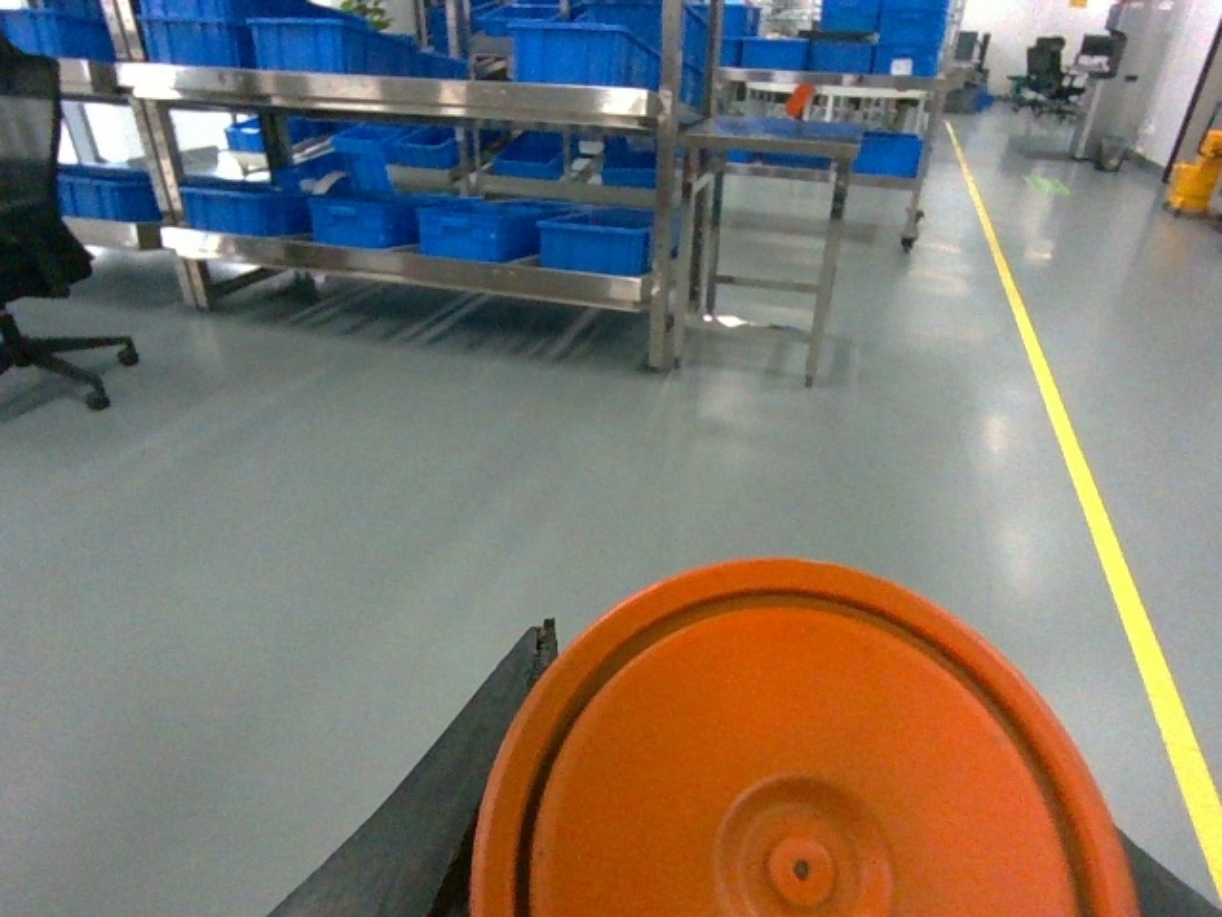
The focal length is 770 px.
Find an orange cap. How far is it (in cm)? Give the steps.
Position in the image: (800, 765)
Endpoints: (505, 737), (1070, 737)
Size in the image = 1070 - 505 = 565 px
Physical size ≈ 5.0 cm
Distance = focal length * physical size / size in the image = 770 * 5.0 / 565 = 6.8 cm
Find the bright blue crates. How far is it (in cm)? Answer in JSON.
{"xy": [596, 237], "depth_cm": 242.7}
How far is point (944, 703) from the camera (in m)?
0.071
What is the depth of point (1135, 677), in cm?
148.8
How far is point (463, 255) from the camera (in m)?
2.617
